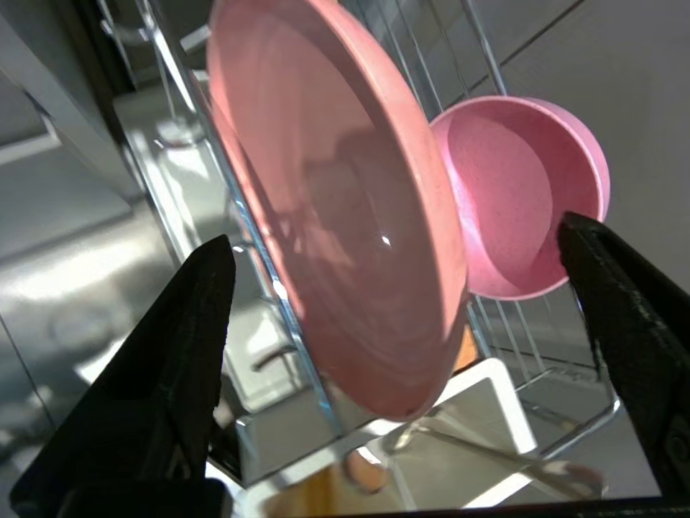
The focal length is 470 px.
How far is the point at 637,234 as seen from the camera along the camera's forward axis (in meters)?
0.338

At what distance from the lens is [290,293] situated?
24.6 centimetres

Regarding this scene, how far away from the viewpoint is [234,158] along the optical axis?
0.789 feet

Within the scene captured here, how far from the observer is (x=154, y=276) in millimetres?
755
